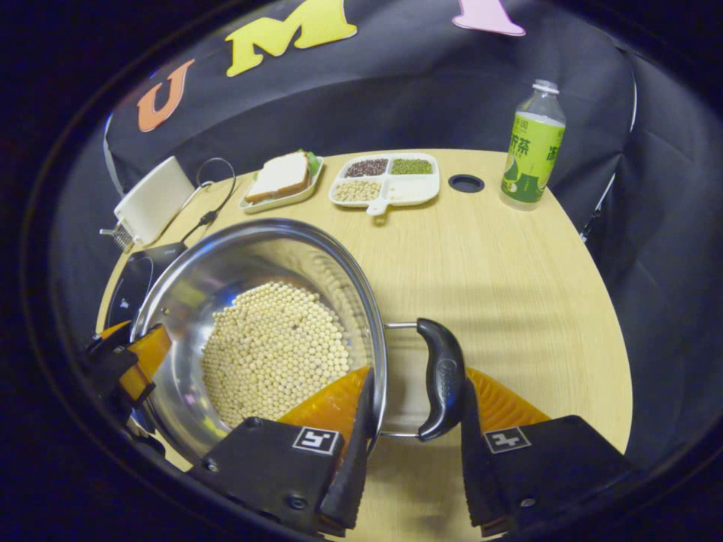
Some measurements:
[request] Assess if the spot at pixel [238, 132] is at a larger distance from the camera than the spot at pixel [553, 282].
[reply] Yes
[request] Determine whether the spot at pixel [462, 324] is positioned farther from the camera than the spot at pixel [409, 124].
[reply] No
[request] how far the spot at pixel [409, 124] from the spot at pixel [462, 324]
Use inches.
[reply] Around 21.4 inches
[request] How far is the spot at pixel [591, 281] from me, looking through this camera (inches)?
[reply] Around 7.2 inches
